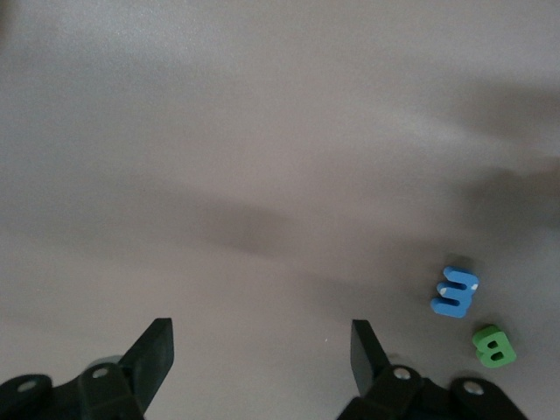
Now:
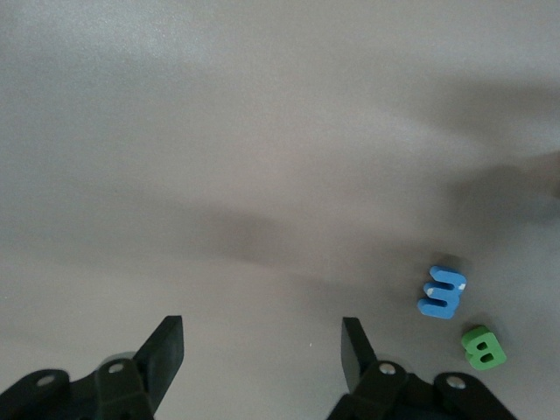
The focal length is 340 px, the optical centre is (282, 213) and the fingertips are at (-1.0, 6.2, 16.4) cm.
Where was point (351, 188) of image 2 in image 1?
[365, 188]
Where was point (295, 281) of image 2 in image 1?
[303, 275]
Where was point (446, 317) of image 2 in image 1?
[458, 316]
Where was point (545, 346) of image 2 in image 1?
[555, 346]
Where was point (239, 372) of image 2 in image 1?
[248, 363]
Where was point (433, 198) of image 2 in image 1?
[448, 201]
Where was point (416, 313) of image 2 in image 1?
[428, 312]
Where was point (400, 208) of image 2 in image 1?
[415, 209]
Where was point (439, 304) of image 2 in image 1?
[451, 303]
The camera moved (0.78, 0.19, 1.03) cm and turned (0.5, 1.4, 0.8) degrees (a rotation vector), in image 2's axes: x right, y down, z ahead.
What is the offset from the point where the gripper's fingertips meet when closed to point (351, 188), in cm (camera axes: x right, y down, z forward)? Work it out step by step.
In image 1: (365, 188)
Lens distortion: small
Corrected for the turn = (365, 188) rotated by (-0.5, -1.4, -0.8) degrees = (356, 190)
Parallax in x = 356 - 351 = 5 px, too small to triangulate
Depth ≈ 22.3 cm
Right of the camera = (x - centre x) × depth / focal length = (351 - 282) × 22.3 / 340 = 4.5 cm
Down from the camera = (y - centre y) × depth / focal length = (188 - 213) × 22.3 / 340 = -1.6 cm
Offset = (right, down, depth) - fingertips = (4.5, -1.6, 22.3) - (-1.0, 6.2, 16.4) = (5.5, -7.8, 5.9) cm
Between the fingers? no
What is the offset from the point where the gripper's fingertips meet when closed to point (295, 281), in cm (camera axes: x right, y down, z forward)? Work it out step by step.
In image 1: (303, 275)
Lens distortion: small
Corrected for the turn = (303, 275) rotated by (-0.5, -1.4, -0.8) degrees = (296, 278)
Parallax in y = 278 - 281 = -3 px, too small to triangulate
Depth ≈ 24.5 cm
Right of the camera = (x - centre x) × depth / focal length = (295 - 282) × 24.5 / 340 = 0.9 cm
Down from the camera = (y - centre y) × depth / focal length = (281 - 213) × 24.5 / 340 = 4.9 cm
Offset = (right, down, depth) - fingertips = (0.9, 4.9, 24.5) - (-1.0, 6.2, 16.4) = (1.9, -1.3, 8.1) cm
Between the fingers? no
